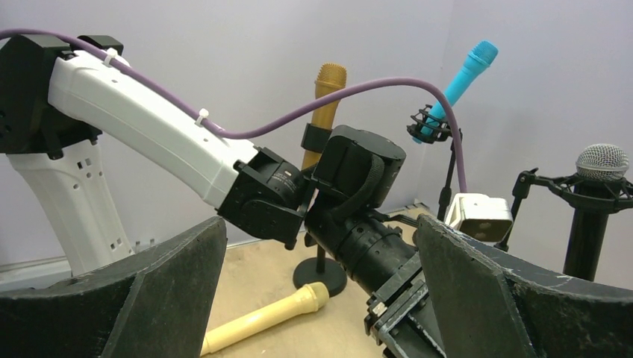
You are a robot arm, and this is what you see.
- I need to know if point [526, 104] is closer than 290 millimetres to the camera. Write 1 for yes and 0 for no.
- 0
- Estimate how far from the lens point [219, 312] is.
- 574 millimetres.
- From this vantage point, how far off is point [73, 200]?
- I'd estimate 339 millimetres.
